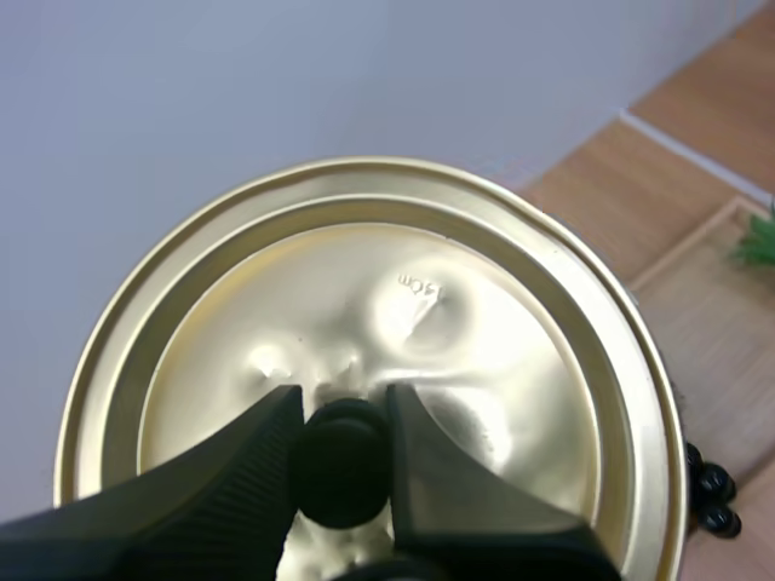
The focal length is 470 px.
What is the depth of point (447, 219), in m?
0.147
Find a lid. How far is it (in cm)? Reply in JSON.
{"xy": [348, 277], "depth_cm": 15.0}
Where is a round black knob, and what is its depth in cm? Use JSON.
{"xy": [717, 519], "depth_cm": 29.9}
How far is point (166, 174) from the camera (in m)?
0.243
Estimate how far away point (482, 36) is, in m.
0.308
